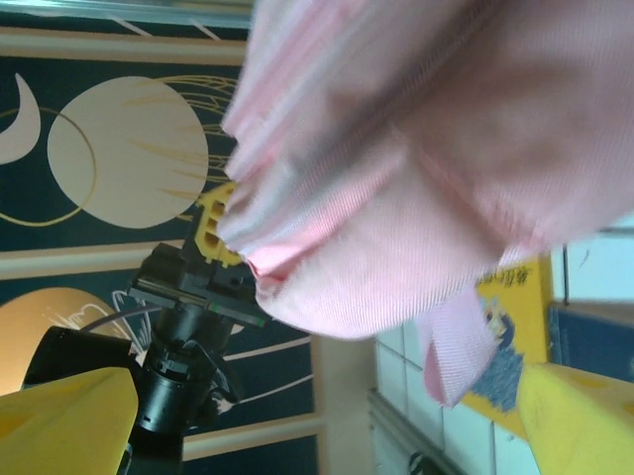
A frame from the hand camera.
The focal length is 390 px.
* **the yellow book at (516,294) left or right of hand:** right
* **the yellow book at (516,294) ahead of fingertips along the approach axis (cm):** 23.0
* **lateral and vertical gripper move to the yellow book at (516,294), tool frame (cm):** 18.0 right, then 13.0 down
